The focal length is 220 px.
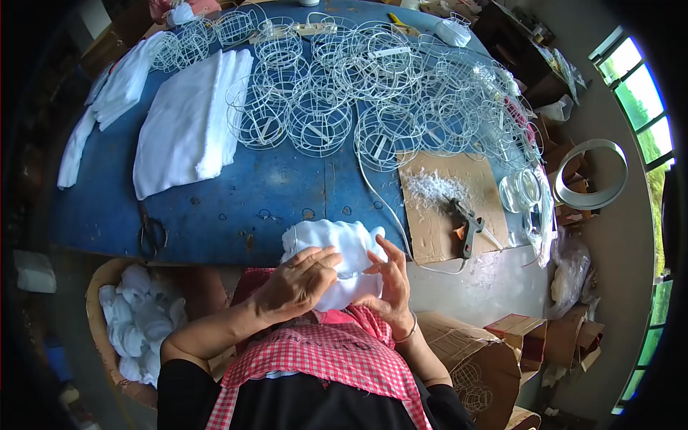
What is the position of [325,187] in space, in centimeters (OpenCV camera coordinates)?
(-3.5, -6.6, 46.5)

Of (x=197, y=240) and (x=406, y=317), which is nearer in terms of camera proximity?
(x=406, y=317)

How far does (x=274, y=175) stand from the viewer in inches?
18.04

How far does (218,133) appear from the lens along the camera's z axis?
411mm

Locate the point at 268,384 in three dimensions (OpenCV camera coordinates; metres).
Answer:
(-0.077, 0.175, 0.174)

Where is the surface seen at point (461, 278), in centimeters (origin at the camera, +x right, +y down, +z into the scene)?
(71.0, 35.5, 113.5)

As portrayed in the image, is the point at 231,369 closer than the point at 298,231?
Yes

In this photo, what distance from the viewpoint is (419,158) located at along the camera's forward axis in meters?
0.502

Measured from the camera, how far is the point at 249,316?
25.4 centimetres

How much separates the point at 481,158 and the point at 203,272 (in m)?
1.025

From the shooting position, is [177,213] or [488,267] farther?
[488,267]

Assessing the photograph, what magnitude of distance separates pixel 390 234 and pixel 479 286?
1102mm

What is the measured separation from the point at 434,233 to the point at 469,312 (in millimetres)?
999

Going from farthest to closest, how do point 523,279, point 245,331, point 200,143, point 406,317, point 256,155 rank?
point 523,279, point 256,155, point 200,143, point 406,317, point 245,331

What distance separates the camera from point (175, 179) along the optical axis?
378 mm

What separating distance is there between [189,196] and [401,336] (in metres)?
0.522

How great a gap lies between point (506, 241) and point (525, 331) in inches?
34.73

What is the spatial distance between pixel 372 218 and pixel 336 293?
213 millimetres

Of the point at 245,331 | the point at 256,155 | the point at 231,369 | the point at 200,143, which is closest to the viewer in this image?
the point at 231,369

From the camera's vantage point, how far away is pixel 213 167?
40.3 cm

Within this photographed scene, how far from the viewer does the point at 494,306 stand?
1.098m

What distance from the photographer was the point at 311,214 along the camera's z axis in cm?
44.9

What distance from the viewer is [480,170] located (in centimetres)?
52.0
